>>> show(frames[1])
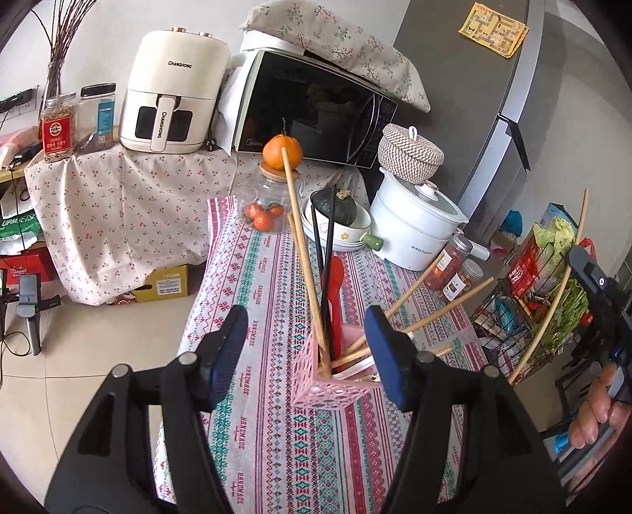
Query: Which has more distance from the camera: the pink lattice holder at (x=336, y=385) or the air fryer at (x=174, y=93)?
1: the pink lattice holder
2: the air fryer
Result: 2
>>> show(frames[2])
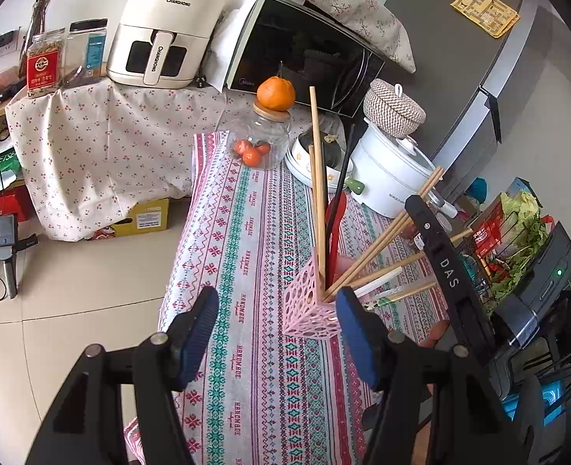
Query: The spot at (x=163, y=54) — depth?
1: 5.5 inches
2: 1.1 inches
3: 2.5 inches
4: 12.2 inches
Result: 4
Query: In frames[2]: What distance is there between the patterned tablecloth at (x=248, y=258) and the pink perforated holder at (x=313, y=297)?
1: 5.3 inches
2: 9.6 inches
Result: 1
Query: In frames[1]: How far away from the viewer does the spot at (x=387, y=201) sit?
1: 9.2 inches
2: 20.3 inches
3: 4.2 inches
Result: 2
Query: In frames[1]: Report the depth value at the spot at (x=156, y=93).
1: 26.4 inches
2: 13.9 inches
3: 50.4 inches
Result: 2
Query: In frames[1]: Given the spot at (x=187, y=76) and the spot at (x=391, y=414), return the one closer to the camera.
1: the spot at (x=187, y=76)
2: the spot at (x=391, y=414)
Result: 2
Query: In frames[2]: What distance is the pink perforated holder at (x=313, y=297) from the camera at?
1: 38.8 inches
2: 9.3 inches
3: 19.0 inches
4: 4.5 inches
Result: 2
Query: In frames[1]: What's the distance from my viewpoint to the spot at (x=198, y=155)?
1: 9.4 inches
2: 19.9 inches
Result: 2
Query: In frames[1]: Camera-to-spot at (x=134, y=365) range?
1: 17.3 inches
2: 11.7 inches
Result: 1
